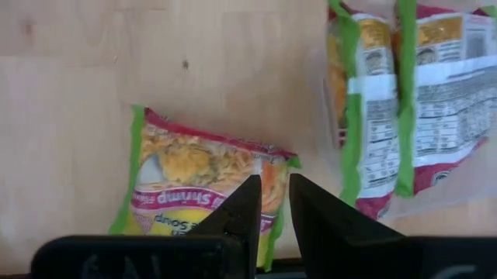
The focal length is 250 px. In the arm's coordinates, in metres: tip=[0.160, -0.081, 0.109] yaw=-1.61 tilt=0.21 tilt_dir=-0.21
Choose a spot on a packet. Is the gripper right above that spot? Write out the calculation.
Packet: pixel (359, 47)
Spot straight below the gripper: (257, 145)
Offset right in the image ≈ 0.041 m
Offset up in the image ≈ 0.061 m
Image right, in the arm's axes = (cos(yaw), sin(yaw)) = (cos(-1.61), sin(-1.61)) = (-0.039, -0.999)
Image up, in the arm's axes = (-sin(yaw), cos(yaw)) = (0.999, -0.039)
Move = offset right × image right + offset up × image up = 0.041 × (-0.039, -0.999) + 0.061 × (0.999, -0.039) = (0.059, -0.043) m
Target = tip + move = (0.160, -0.081) + (0.059, -0.043) = (0.219, -0.124) m
Length of the move = √(0.059² + (-0.043)²) = 0.073 m
Lined up (within 0.02 m)? 0.073 ≥ 0.02, so no
